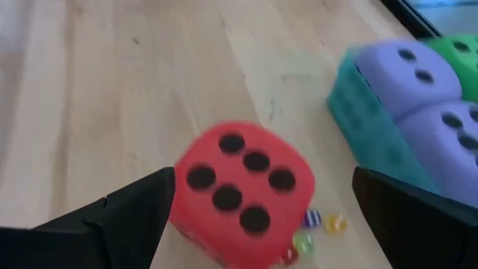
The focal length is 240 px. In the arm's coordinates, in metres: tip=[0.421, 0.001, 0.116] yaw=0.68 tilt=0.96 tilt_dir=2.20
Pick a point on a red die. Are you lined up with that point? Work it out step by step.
Red die: pixel (244, 176)
Spot straight below the gripper: (256, 200)
Gap right in the picture ≈ -0.006 m
Gap up in the picture ≈ 0.014 m
Picture right, in the arm's axes = (cos(yaw), sin(yaw)) = (cos(0.68), sin(0.68)) = (0.778, 0.629)
Picture up, in the arm's axes = (-sin(yaw), cos(yaw)) = (-0.629, 0.778)
Move = gap right · picture right + gap up · picture up = -0.006 · (0.778, 0.629) + 0.014 · (-0.629, 0.778) = (-0.013, 0.007) m
Goal = tip + move = (0.421, 0.001) + (-0.013, 0.007) = (0.408, 0.008) m
Distance to move = √((-0.013)² + 0.007²) = 0.015 m
Lined up (within 0.02 m)? 0.015 < 0.02, so yes
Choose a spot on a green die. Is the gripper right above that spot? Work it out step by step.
Green die: pixel (457, 47)
Spot straight below the gripper: (256, 200)
Gap right in the picture ≈ 0.209 m
Gap up in the picture ≈ 0.166 m
Picture right, in the arm's axes = (cos(yaw), sin(yaw)) = (cos(0.68), sin(0.68)) = (0.778, 0.629)
Picture up, in the arm's axes = (-sin(yaw), cos(yaw)) = (-0.629, 0.778)
Move = gap right · picture right + gap up · picture up = 0.209 · (0.778, 0.629) + 0.166 · (-0.629, 0.778) = (0.058, 0.261) m
Goal = tip + move = (0.421, 0.001) + (0.058, 0.261) = (0.479, 0.262) m
Distance to move = √(0.058² + 0.261²) = 0.267 m
Lined up (within 0.02 m)? 0.267 ≥ 0.02, so no
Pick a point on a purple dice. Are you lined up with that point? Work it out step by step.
Purple dice: pixel (411, 77)
Spot straight below the gripper: (256, 200)
Gap right in the picture ≈ 0.137 m
Gap up in the picture ≈ 0.113 m
Picture right, in the arm's axes = (cos(yaw), sin(yaw)) = (cos(0.68), sin(0.68)) = (0.778, 0.629)
Picture up, in the arm's axes = (-sin(yaw), cos(yaw)) = (-0.629, 0.778)
Move = gap right · picture right + gap up · picture up = 0.137 · (0.778, 0.629) + 0.113 · (-0.629, 0.778) = (0.036, 0.174) m
Goal = tip + move = (0.421, 0.001) + (0.036, 0.174) = (0.457, 0.175) m
Distance to move = √(0.036² + 0.174²) = 0.178 m
Lined up (within 0.02 m)? 0.178 ≥ 0.02, so no
